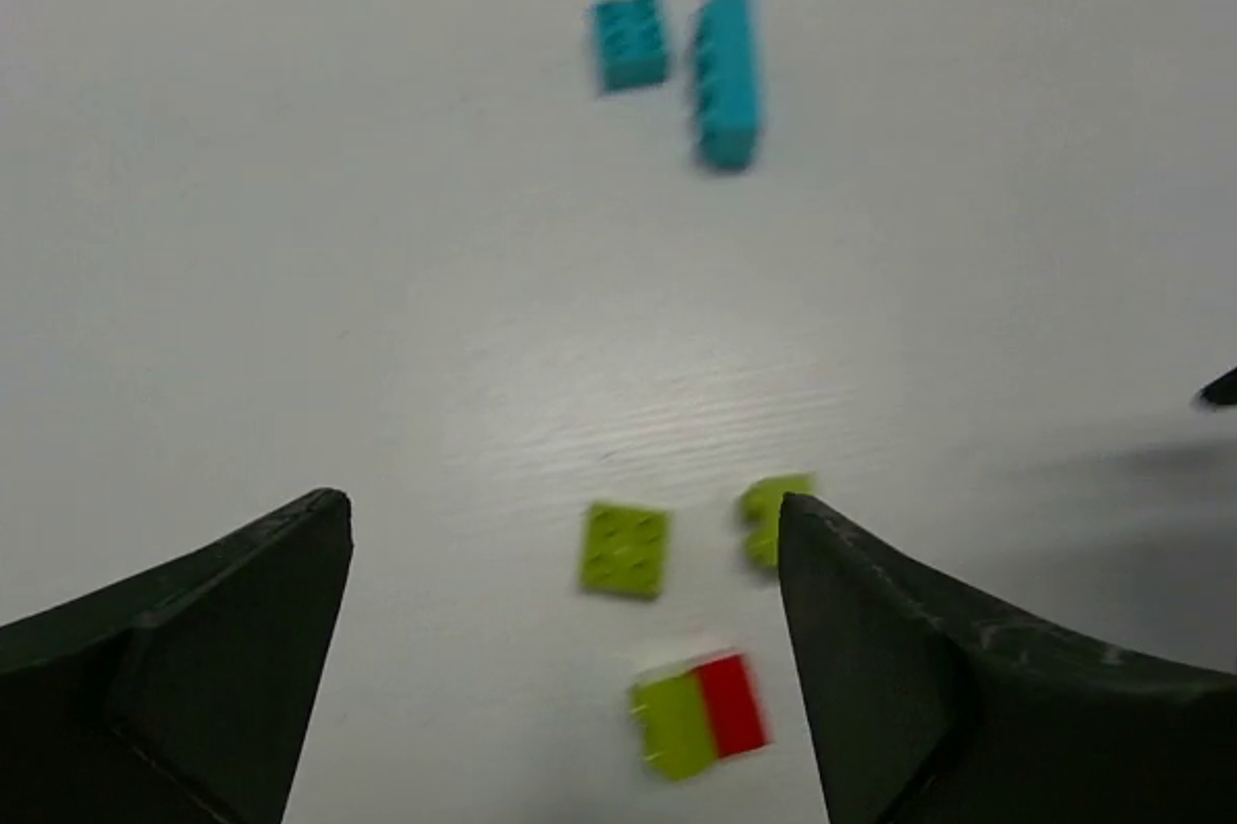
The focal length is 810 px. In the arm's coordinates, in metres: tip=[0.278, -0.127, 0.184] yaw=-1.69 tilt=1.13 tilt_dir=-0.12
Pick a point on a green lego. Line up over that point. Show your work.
Green lego: pixel (626, 542)
Spot straight below the gripper: (583, 570)
Gap right in the image: about 0.016 m
Gap up in the image: about 0.010 m
Image right, in the arm's axes = (cos(yaw), sin(yaw)) = (cos(-1.69), sin(-1.69)) = (-0.119, -0.993)
Image up, in the arm's axes = (-sin(yaw), cos(yaw)) = (0.993, -0.119)
Move = gap right * image right + gap up * image up = 0.016 * (-0.119, -0.993) + 0.010 * (0.993, -0.119) = (0.008, -0.017) m
New position = tip + move = (0.278, -0.127) + (0.008, -0.017) = (0.286, -0.144) m
Length of the move = sqrt(0.008^2 + (-0.017)^2) = 0.019 m
Lined up already (within 0.02 m)? 0.019 < 0.02, so yes
